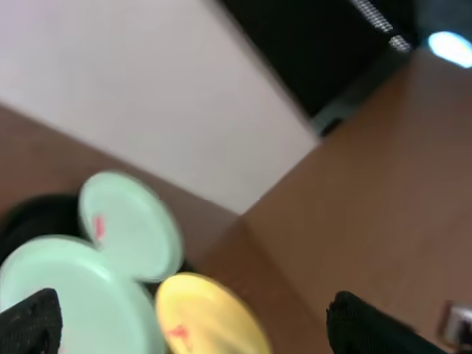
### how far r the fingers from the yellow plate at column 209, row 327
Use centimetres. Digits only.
41

